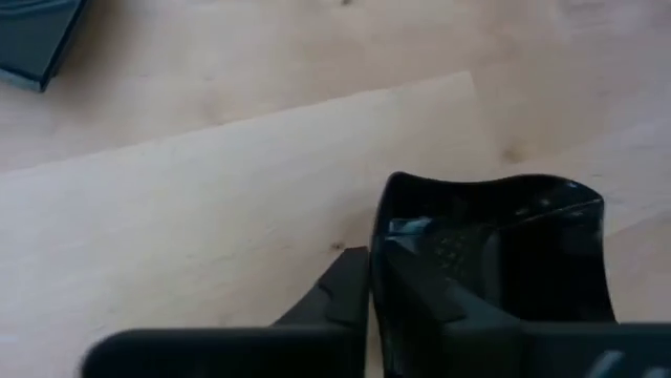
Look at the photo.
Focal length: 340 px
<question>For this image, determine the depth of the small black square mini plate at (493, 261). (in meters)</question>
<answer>0.141 meters</answer>
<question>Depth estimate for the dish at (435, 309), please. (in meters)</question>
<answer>0.063 meters</answer>
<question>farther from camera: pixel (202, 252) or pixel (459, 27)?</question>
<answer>pixel (459, 27)</answer>
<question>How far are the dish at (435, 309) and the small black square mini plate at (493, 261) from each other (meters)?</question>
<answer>0.090 meters</answer>
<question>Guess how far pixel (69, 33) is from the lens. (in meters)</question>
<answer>0.109 meters</answer>
